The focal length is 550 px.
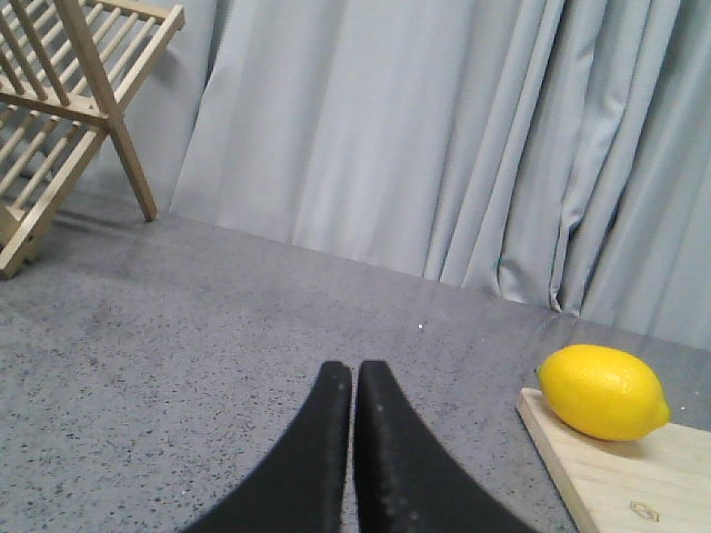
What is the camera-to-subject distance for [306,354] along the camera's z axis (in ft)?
1.531

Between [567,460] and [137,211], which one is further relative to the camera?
[137,211]

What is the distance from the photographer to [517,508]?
334mm

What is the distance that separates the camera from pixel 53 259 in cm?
53.5

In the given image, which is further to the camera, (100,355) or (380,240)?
(380,240)

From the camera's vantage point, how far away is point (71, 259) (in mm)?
547

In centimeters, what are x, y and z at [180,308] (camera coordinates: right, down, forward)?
(-15.9, 5.8, 49.7)

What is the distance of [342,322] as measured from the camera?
1.834ft

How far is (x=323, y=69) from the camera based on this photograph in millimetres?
766

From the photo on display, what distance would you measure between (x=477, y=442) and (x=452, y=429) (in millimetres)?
19

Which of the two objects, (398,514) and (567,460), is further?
(567,460)

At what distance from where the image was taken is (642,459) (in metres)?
0.399

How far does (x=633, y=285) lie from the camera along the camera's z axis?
813 mm

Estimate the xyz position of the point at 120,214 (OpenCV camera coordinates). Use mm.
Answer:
(-311, -39, 729)

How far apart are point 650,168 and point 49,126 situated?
734 mm

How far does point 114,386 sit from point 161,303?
14.6 centimetres

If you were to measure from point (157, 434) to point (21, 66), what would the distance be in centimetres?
37.2

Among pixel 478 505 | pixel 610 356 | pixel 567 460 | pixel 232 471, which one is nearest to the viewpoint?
pixel 478 505

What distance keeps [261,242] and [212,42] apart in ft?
0.918

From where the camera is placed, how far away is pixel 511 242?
0.793 m

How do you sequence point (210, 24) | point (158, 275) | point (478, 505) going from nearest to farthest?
point (478, 505), point (158, 275), point (210, 24)

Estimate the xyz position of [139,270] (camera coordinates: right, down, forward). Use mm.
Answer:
(-221, 27, 561)

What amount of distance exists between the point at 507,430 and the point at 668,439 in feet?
0.447
